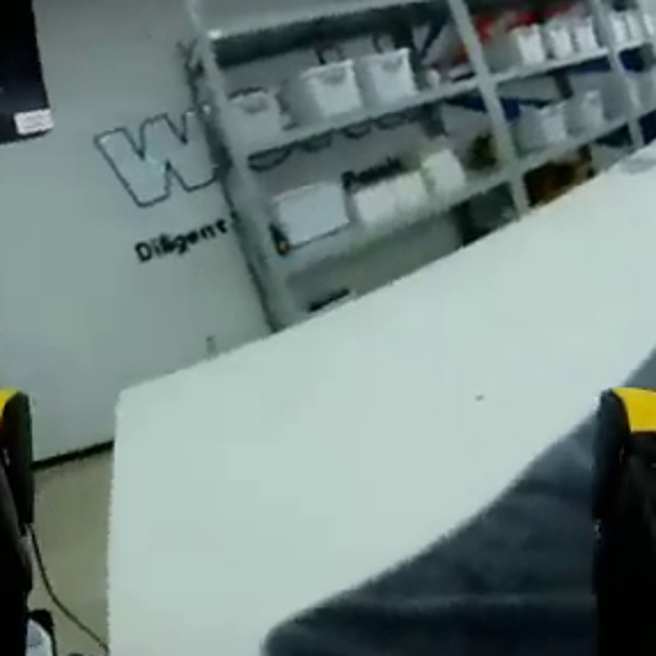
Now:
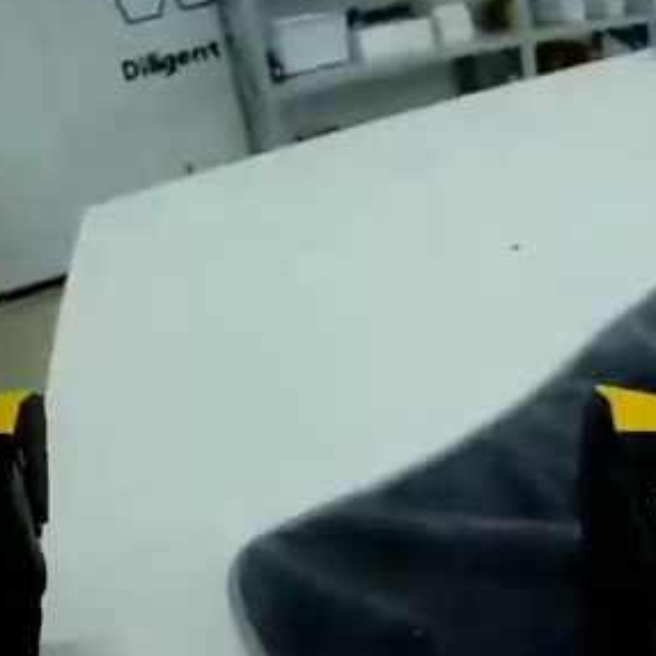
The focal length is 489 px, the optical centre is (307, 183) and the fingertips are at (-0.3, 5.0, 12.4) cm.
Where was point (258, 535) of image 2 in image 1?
[283, 621]
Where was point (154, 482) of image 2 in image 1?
[205, 598]
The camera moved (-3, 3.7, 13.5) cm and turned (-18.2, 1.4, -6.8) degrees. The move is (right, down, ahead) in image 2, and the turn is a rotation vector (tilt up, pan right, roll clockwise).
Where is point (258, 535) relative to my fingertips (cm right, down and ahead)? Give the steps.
Same point in image 1: (283, 621)
Lens distortion: too large to triangulate
Depth ≈ 23.1 cm
Right of the camera ≈ -2.9 cm
Down from the camera ≈ 20.6 cm
Offset = (right, down, depth) - fingertips = (-2.9, 20.6, 23.1) - (-0.3, 5.0, 12.4) = (-2.6, 15.6, 10.7) cm
Is that point where the fingertips would close? no
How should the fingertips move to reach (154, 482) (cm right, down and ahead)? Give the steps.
Same point in image 1: (205, 598)
Lens distortion: too large to triangulate
Depth ≈ 27.7 cm
Right of the camera ≈ -10.4 cm
Down from the camera ≈ 20.5 cm
Offset = (right, down, depth) - fingertips = (-10.4, 20.5, 27.7) - (-0.3, 5.0, 12.4) = (-10.1, 15.5, 15.3) cm
Is that point where the fingertips would close? no
